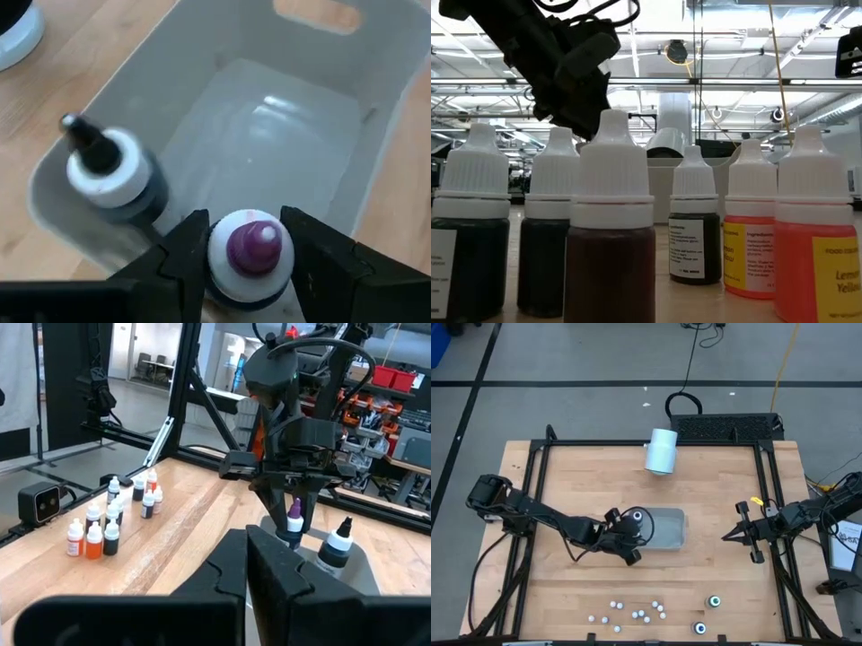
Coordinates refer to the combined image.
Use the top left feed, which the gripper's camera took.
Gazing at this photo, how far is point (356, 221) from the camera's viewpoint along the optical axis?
14.0cm

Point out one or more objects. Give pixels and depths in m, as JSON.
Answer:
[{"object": "grey tray", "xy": [375, 117], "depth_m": 0.205}]

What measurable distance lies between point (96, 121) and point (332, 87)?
17.3 cm

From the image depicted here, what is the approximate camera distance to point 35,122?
0.769ft

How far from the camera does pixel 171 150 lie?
0.210 meters

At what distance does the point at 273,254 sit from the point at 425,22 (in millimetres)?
169

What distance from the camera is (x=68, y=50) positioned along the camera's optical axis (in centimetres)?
26.5

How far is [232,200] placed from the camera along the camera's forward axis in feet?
0.632

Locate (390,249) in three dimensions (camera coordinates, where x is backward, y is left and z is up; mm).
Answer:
(-176, -107, -54)

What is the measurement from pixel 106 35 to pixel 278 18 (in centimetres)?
15.7

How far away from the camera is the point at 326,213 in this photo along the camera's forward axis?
185 millimetres

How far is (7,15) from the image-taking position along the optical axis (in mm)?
236

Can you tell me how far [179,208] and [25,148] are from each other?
134 mm

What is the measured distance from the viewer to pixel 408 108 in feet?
0.706

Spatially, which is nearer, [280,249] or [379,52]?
[280,249]

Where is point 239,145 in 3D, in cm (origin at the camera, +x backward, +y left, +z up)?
(-21.0, -1.7, 1.2)

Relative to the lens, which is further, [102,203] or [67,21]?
[67,21]

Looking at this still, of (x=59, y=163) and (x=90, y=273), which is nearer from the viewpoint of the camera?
(x=59, y=163)
